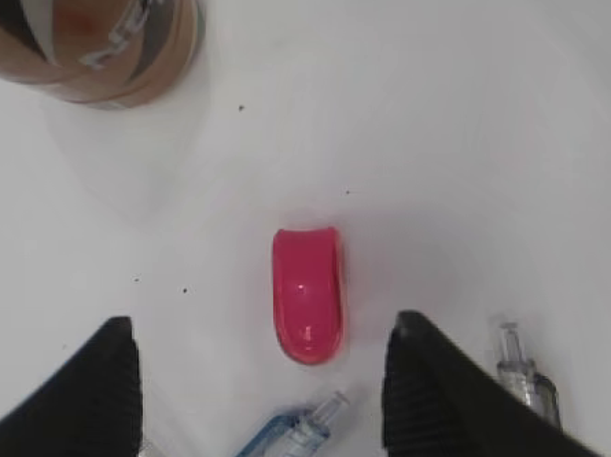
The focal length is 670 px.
I want to know how far the spot at column 596, row 65 is from the camera.
(A) 847 mm
(B) 214 mm
(C) 1684 mm
(D) 426 mm

(B) 214 mm

Please report the distance between the lens and the spot at column 247, row 210.
(A) 708 mm
(B) 398 mm
(C) 223 mm
(D) 1259 mm

(C) 223 mm

How far back from the lens is the spot at column 530, row 54?
(A) 113 mm
(B) 60 mm
(C) 31 mm
(D) 216 mm

(D) 216 mm

Tell me how far into the scene the spot at column 323, row 387 sits, measured from the camera.
(A) 145 mm
(B) 222 mm

(B) 222 mm

